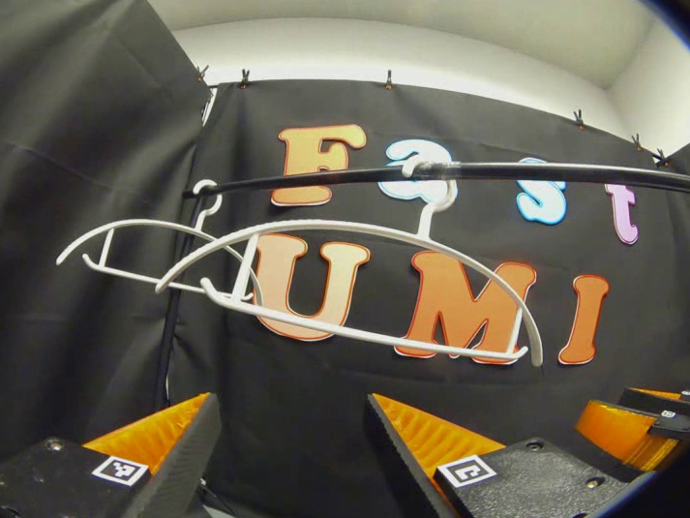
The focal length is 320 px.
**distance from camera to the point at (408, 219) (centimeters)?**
Its depth is about 77.0 centimeters.

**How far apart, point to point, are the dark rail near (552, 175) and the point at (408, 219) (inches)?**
Around 22.1 inches.

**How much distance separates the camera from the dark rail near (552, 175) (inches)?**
The dark rail near (552, 175) sits about 8.2 inches away.

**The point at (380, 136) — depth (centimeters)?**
The depth is 80.9 centimeters.

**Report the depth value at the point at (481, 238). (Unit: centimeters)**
That's 73.6 centimeters.

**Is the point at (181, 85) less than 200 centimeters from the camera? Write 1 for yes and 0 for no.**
1

